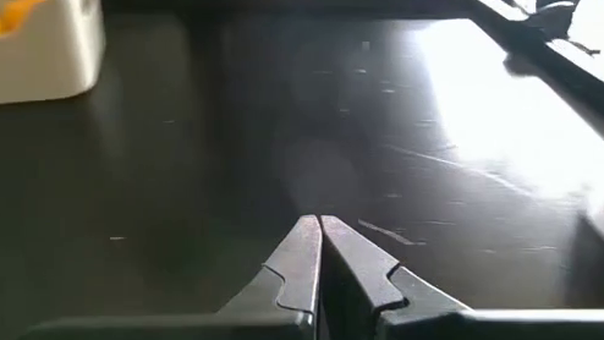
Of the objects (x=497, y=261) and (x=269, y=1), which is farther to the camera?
(x=269, y=1)

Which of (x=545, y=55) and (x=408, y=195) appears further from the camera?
(x=545, y=55)

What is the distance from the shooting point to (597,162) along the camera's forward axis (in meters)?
0.308

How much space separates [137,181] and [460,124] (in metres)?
0.255

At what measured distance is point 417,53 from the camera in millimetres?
435

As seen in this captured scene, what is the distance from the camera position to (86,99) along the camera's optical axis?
31.8 centimetres

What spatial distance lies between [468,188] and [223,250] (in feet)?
0.552

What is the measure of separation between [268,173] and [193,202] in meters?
0.054

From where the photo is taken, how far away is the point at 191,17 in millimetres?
465

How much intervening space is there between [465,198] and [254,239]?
141 mm

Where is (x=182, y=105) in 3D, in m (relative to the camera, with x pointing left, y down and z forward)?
(0.098, -0.053, 0.321)

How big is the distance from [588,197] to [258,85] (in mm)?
262

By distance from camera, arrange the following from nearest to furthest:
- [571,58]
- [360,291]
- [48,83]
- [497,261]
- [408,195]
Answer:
[360,291] → [497,261] → [408,195] → [48,83] → [571,58]

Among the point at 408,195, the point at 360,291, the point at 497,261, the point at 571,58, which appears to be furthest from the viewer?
the point at 571,58

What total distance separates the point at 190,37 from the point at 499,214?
343mm

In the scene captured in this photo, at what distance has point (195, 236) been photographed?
8.80 inches

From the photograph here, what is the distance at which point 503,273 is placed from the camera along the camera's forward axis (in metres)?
0.222

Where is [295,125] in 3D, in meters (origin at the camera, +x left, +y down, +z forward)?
(0.005, -0.035, 0.312)

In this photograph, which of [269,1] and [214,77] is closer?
[214,77]

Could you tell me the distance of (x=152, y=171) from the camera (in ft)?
0.855

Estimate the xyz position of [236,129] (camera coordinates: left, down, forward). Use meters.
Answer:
(0.050, -0.032, 0.303)

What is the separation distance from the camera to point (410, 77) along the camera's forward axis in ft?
1.273

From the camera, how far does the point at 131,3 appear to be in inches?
18.26
